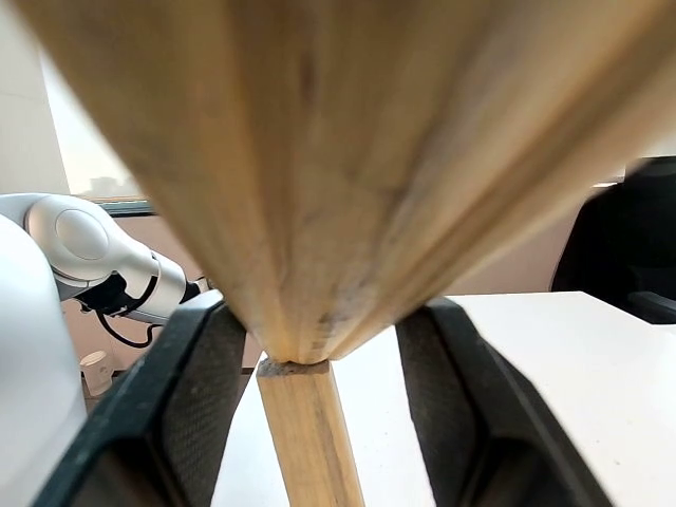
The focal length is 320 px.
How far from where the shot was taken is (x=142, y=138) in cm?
4.3

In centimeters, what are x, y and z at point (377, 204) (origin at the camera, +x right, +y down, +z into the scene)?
(0.7, -1.1, 5.1)

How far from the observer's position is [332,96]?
0.039 meters

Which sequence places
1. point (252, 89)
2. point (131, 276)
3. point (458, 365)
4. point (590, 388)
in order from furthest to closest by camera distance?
point (590, 388)
point (131, 276)
point (458, 365)
point (252, 89)

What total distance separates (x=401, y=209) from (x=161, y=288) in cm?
36.2

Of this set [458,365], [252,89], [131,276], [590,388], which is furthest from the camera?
[590,388]

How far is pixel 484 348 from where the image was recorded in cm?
6.4

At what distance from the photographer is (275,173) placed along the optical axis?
0.046 meters

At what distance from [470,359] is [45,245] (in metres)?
0.319

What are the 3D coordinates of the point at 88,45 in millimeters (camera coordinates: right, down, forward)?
(-29, -27, 38)

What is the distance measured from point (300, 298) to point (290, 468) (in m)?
0.086

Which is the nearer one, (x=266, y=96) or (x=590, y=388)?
(x=266, y=96)

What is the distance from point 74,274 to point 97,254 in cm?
2.4

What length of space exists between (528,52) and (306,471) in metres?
0.132

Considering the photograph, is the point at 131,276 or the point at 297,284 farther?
the point at 131,276

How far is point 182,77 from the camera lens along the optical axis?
0.038 meters

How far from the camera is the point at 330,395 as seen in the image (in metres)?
0.108

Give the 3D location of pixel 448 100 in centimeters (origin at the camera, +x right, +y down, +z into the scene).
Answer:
(1.4, -2.0, 3.8)

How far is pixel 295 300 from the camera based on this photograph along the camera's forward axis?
0.221 feet

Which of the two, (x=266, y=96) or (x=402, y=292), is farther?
(x=402, y=292)

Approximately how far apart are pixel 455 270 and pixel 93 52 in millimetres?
63

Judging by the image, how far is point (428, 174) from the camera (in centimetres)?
4.7

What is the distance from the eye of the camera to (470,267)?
6.1 centimetres
